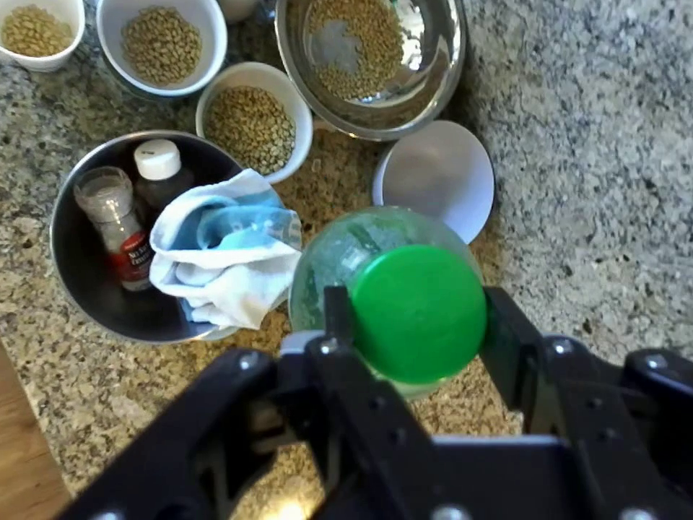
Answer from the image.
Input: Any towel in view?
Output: Yes
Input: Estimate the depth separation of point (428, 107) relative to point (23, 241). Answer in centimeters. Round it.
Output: 13 cm
